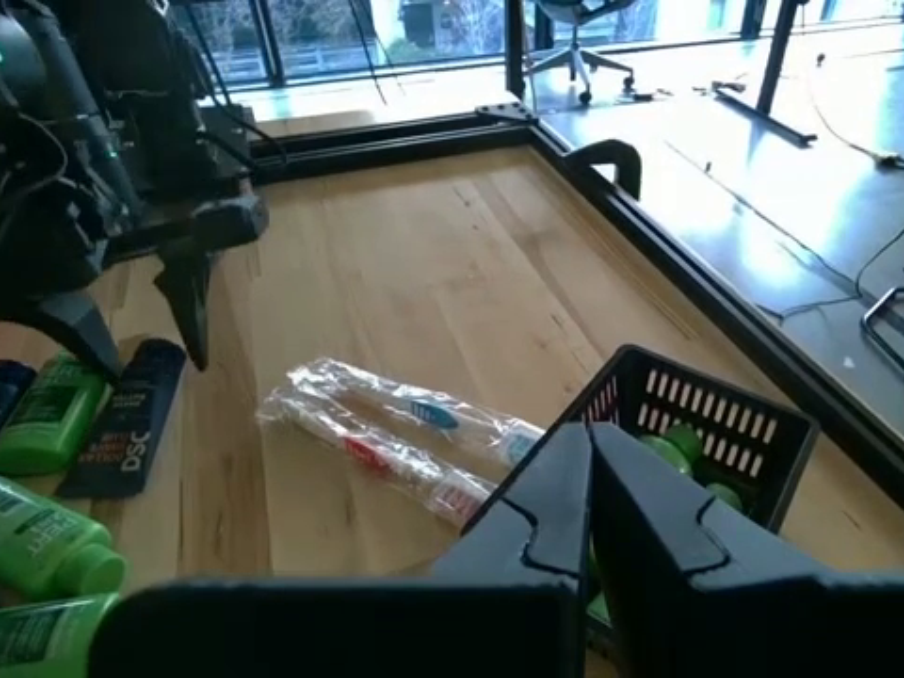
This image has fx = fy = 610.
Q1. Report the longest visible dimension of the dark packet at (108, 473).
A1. 103 mm

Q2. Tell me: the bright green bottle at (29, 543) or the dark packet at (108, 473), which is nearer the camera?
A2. the bright green bottle

